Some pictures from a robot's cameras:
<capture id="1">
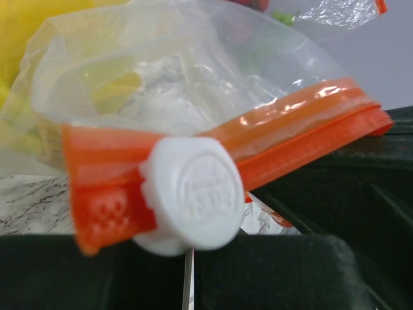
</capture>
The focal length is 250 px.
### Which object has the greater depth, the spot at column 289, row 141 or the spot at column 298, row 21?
spot at column 298, row 21

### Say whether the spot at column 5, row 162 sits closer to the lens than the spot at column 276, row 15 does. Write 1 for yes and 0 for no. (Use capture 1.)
1

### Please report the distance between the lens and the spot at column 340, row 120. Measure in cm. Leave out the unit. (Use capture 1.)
6.4

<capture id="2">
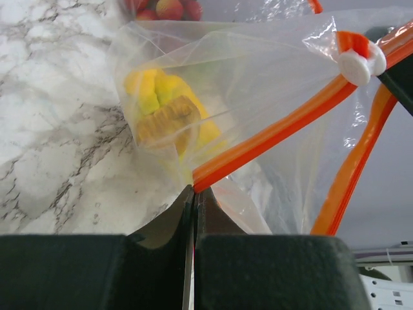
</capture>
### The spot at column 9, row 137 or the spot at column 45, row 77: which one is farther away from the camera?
spot at column 45, row 77

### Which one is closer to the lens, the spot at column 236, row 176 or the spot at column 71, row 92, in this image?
spot at column 71, row 92

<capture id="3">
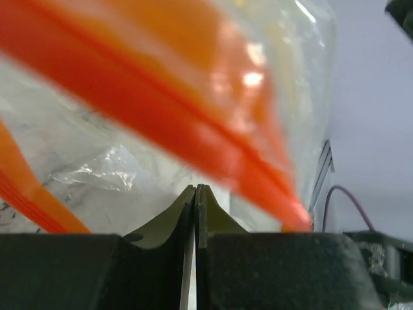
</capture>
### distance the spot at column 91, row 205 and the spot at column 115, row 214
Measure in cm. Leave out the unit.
1.7

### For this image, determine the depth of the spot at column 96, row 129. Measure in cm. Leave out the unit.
15.4

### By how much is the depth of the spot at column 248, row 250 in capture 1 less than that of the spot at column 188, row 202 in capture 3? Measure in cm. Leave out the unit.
8.0

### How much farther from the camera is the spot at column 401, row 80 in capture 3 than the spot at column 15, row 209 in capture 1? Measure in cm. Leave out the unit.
28.4

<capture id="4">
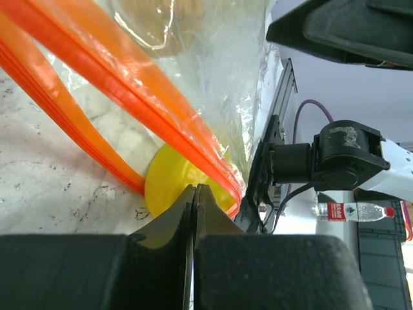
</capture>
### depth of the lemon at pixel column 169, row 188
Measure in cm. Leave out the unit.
15.7

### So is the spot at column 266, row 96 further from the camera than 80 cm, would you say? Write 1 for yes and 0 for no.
0

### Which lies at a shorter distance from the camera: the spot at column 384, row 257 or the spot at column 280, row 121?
spot at column 280, row 121

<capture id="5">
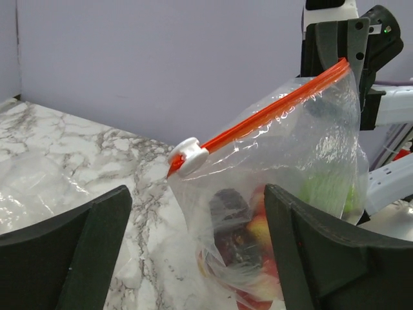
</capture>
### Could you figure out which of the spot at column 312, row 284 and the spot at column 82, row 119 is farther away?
spot at column 82, row 119

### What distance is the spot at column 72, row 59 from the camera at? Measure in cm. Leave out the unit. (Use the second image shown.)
29.4

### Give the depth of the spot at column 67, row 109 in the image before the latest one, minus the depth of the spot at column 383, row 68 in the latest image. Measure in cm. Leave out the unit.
-49.6

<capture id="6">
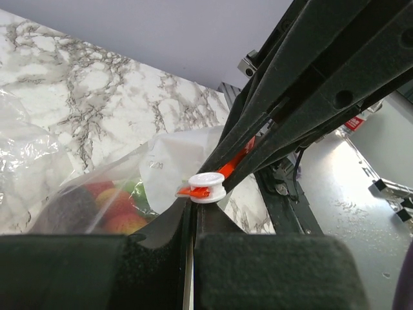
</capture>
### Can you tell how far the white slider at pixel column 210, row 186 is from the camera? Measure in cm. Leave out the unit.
10.8

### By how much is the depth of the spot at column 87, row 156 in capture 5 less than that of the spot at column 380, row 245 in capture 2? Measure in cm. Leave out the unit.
12.0

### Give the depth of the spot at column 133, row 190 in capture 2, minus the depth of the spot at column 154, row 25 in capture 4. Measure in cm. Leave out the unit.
13.0

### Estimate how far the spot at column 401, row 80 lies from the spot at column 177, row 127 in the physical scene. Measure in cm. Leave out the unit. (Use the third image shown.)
47.4

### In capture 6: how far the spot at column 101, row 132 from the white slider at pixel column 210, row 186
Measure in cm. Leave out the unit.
34.6

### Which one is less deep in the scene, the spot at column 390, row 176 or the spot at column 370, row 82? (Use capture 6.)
spot at column 370, row 82

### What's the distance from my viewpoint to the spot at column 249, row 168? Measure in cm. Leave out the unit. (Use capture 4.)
34.7

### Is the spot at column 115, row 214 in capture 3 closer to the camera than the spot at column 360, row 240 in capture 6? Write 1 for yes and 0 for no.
1

